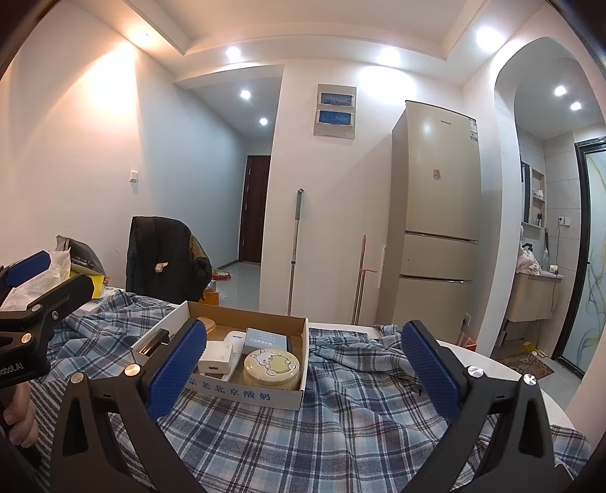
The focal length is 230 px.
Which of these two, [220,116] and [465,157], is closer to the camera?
[465,157]

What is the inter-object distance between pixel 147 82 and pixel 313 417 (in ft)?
8.593

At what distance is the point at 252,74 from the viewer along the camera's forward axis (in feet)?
5.853

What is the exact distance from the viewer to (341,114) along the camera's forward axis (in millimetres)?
1613

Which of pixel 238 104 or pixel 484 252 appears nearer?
pixel 484 252

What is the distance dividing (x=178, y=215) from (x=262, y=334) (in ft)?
8.617

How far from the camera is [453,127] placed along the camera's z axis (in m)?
1.059

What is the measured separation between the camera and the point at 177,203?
2.431 metres

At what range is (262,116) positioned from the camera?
9.928ft

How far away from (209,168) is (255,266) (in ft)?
6.739

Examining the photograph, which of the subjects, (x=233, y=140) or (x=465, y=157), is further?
(x=233, y=140)

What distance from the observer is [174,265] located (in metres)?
1.373

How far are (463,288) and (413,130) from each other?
1.005 m

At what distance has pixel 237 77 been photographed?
1833 millimetres

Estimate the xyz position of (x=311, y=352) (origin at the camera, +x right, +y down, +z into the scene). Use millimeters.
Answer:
(17, 173, 382)

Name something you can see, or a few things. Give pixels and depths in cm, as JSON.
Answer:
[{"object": "tin", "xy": [271, 368], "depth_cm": 25.3}]

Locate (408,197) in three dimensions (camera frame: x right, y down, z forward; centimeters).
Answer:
(59.4, -31.1, 118.0)

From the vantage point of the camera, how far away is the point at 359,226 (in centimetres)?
170.3
